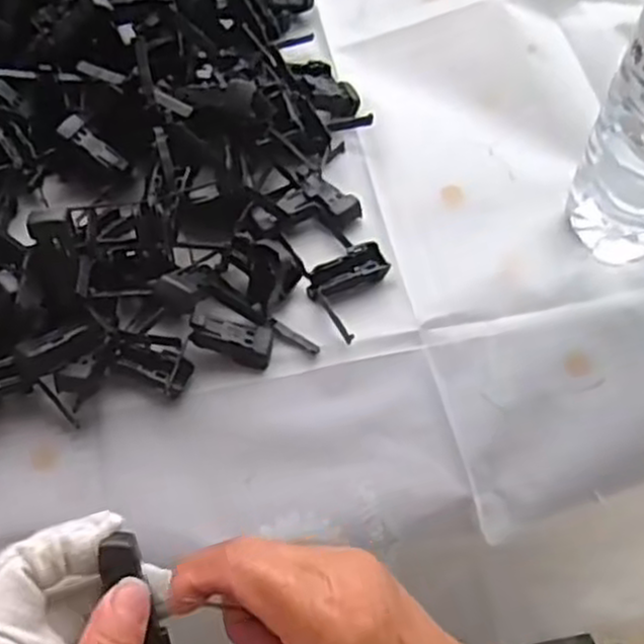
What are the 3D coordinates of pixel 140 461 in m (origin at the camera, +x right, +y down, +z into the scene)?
(-0.096, 0.074, 0.390)

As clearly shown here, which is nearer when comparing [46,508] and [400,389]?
[46,508]

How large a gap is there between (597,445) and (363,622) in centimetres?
21.1

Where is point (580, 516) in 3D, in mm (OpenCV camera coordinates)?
(131, 100, 389)

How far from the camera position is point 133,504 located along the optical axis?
0.373 metres

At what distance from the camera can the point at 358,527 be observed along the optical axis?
375 mm

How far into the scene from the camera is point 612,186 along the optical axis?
469 millimetres

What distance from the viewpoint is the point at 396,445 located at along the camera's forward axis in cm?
39.6

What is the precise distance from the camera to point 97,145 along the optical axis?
1.554 ft

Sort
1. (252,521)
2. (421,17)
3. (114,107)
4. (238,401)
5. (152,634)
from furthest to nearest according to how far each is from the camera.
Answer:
(421,17), (114,107), (238,401), (252,521), (152,634)

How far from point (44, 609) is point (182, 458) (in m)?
0.140

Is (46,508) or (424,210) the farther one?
(424,210)

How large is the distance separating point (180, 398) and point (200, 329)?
3.9 cm

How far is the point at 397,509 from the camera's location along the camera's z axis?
1.242 feet

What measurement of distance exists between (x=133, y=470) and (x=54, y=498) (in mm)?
42

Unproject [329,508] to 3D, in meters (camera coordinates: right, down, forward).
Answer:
(0.004, 0.095, 0.379)

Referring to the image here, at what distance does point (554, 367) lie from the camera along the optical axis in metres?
0.424

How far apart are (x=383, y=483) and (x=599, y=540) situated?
0.368 feet

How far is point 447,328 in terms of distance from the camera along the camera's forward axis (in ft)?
1.455

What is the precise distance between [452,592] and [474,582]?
0.040ft

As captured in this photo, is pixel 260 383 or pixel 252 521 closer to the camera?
pixel 252 521

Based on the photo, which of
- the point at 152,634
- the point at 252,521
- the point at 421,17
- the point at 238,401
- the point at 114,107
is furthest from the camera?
the point at 421,17

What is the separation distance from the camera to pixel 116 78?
474 millimetres
